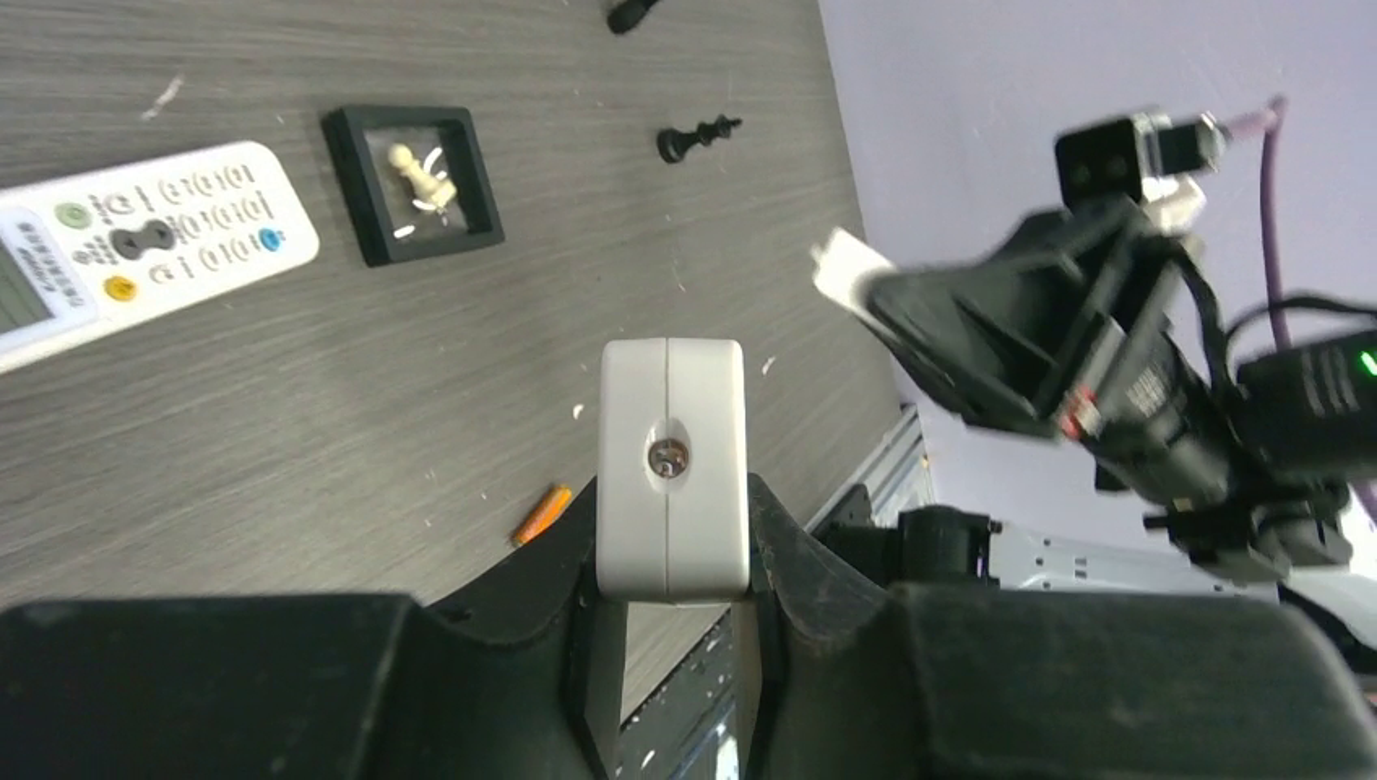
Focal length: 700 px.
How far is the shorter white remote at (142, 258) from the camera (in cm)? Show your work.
Actual size ≈ 5.0 cm
Edge pixels: (110, 169), (163, 314)
Size in pixels = √((163 - 110)² + (314 - 169)²) = 154 px
Depth = focal length × actual size / size in pixels = 700 × 5.0 / 154 = 22.7 cm
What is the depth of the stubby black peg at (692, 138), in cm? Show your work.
Actual size ≈ 6.4 cm
Edge pixels: (660, 149), (743, 121)
Size in pixels = √((743 - 660)² + (149 - 121)²) = 88 px
Depth = focal length × actual size / size in pixels = 700 × 6.4 / 88 = 50.9 cm
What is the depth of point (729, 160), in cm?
58.9
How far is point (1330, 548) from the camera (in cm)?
33.4
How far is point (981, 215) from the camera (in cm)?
76.9
